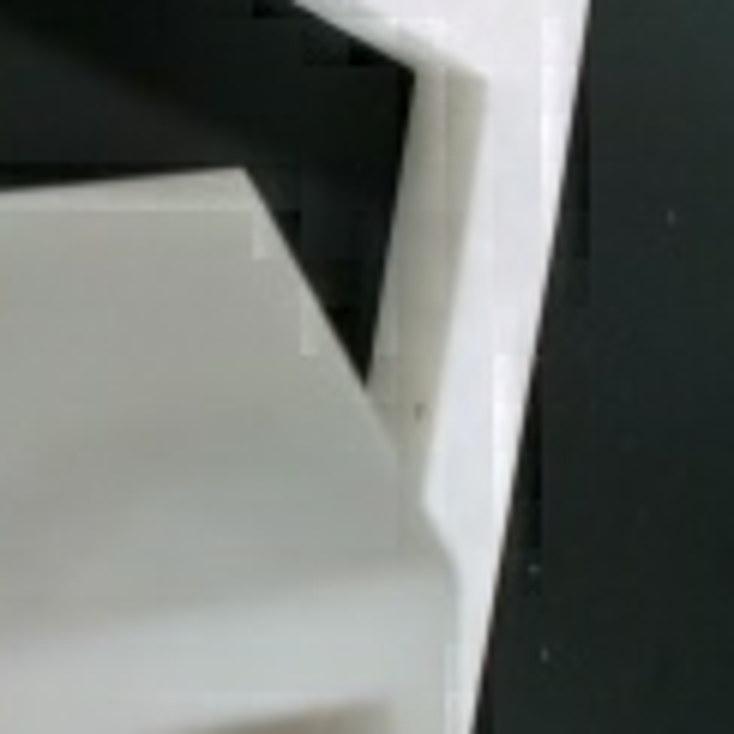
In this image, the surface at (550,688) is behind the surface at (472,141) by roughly 0.059 m.
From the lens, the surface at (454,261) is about 0.186 m away.
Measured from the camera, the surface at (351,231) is 0.207 m away.
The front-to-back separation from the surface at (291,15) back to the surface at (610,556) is 0.051 m.
